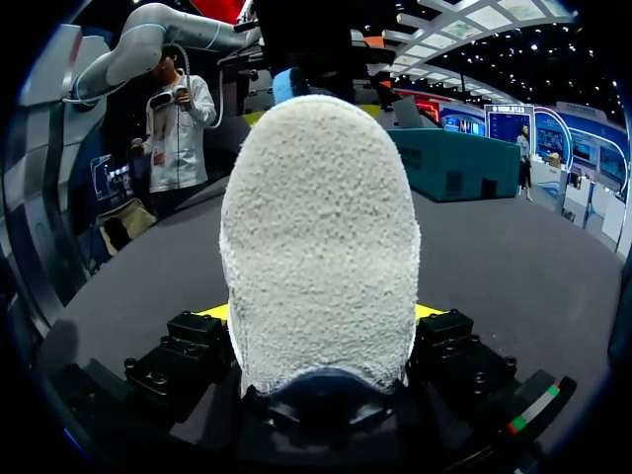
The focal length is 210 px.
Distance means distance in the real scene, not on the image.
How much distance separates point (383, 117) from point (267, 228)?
2829mm

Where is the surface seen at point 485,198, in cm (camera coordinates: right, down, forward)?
(37.0, -6.4, 36.1)

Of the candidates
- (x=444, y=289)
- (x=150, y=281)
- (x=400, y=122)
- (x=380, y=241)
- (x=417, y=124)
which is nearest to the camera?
(x=380, y=241)

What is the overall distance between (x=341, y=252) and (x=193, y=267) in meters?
0.23

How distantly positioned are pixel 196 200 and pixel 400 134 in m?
0.58

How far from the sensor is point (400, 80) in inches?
183.09

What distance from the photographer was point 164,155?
870mm

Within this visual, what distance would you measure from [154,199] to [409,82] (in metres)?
6.57

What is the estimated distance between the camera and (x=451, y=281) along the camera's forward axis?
161 mm

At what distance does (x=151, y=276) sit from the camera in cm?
19.4

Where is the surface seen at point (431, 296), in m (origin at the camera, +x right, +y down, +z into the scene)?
(0.091, 0.058, 0.150)

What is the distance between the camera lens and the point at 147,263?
0.22 m

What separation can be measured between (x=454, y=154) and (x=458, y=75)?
24.249 ft

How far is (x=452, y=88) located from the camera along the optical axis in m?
4.56

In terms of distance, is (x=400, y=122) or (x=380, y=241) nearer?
(x=380, y=241)

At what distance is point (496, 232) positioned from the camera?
0.748 ft

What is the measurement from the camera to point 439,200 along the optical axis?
14.04 inches

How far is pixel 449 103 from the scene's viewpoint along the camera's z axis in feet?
14.60

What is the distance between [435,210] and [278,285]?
13.41 inches

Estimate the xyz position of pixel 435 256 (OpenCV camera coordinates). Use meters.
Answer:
(0.126, 0.031, 0.202)

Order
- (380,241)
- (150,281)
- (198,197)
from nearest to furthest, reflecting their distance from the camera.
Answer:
(380,241) → (150,281) → (198,197)

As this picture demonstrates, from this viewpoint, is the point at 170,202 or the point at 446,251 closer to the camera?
the point at 446,251

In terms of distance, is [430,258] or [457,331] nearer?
[457,331]
